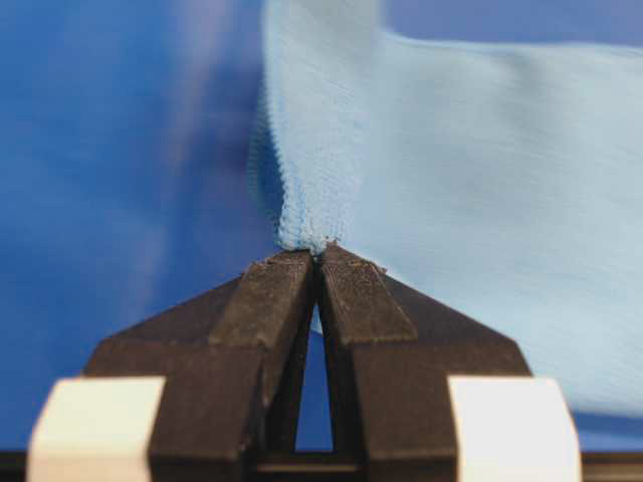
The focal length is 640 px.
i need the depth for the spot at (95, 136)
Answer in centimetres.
~29 centimetres
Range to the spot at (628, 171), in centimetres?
~25 centimetres
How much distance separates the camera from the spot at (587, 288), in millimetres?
~238 millimetres
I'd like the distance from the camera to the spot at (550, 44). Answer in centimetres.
~27 centimetres
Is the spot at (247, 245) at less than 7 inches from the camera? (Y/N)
N
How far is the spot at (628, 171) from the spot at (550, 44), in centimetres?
~6 centimetres
